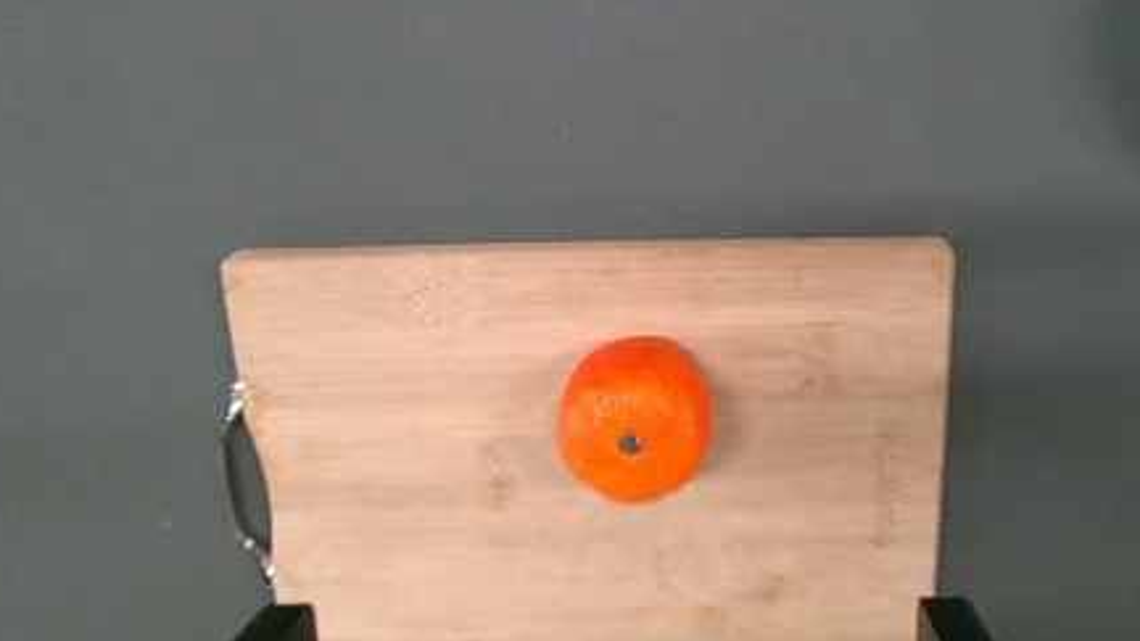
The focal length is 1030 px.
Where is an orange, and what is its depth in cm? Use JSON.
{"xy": [634, 418], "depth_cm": 42.2}
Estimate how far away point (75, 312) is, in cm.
48.4
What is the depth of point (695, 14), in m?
0.442
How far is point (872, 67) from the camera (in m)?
0.448
